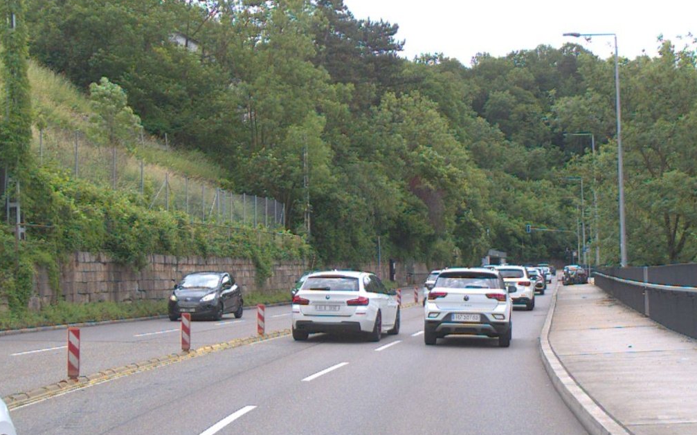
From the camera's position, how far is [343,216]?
63.4 m

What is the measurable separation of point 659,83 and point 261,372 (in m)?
32.7

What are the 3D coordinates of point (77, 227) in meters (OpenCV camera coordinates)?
(-7.63, 0.26, 31.54)

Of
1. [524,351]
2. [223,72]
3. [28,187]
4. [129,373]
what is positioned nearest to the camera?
[129,373]

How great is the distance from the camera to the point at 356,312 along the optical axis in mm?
22534

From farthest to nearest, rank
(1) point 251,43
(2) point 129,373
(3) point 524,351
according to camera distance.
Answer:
(1) point 251,43
(3) point 524,351
(2) point 129,373

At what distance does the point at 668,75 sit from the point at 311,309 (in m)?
27.5

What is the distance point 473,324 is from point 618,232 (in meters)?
29.2

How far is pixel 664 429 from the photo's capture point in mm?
9406

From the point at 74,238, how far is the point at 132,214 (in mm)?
3886

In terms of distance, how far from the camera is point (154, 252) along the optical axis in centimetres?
3745

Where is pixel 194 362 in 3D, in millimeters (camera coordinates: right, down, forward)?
(-2561, 2304, 18494)

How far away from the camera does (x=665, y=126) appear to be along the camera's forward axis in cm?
4981

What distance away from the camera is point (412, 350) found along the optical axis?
70.8 ft

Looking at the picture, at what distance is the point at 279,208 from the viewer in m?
65.5

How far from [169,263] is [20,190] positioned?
9502mm

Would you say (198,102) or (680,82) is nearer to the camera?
(680,82)

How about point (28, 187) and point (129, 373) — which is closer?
point (129, 373)

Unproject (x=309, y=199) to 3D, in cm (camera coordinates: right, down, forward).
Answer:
(-225, -97, 6411)

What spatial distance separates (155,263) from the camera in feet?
122

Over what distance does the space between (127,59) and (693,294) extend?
53.1 m

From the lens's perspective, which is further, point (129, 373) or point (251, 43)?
point (251, 43)

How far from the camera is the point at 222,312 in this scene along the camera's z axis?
3469 centimetres
